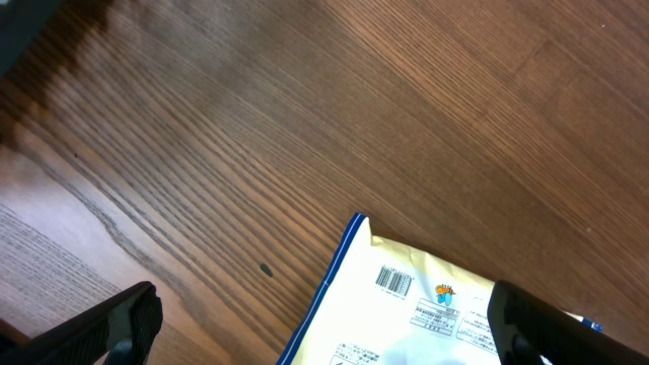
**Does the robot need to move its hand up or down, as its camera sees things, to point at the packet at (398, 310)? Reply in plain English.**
Should be down.

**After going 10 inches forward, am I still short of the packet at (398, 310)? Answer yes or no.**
No

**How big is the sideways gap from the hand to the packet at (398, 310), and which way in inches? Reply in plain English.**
My estimate is 2.2 inches right.

